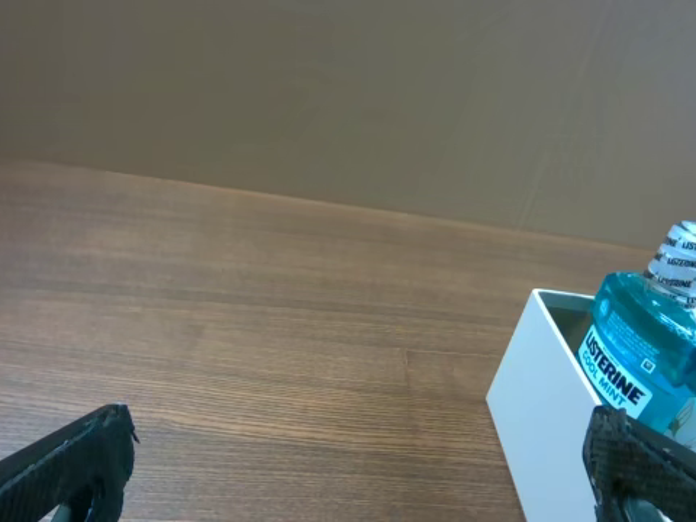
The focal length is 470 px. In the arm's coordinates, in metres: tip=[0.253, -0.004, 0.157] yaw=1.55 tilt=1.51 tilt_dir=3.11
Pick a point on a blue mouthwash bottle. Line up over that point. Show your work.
Blue mouthwash bottle: at (653, 354)
Spot straight below the gripper: below the picture
Gap right in the picture ~ 0.162 m
Gap up in the picture ~ 0.117 m
Picture right, in the arm's axes = (cos(yaw), sin(yaw)) = (cos(1.55), sin(1.55)) = (0.021, 1.000)
Picture up, in the arm's axes = (-sin(yaw), cos(yaw)) = (-1.000, 0.021)
Move = gap right * picture right + gap up * picture up = 0.162 * (0.021, 1.000) + 0.117 * (-1.000, 0.021) = (-0.114, 0.164) m
Goal = tip + move = (0.253, -0.004) + (-0.114, 0.164) = (0.139, 0.160) m
Length of the move = sqrt((-0.114)**2 + 0.164**2) = 0.200 m
Lined up before the move (within 0.02 m)? 0.200 >= 0.02, so no
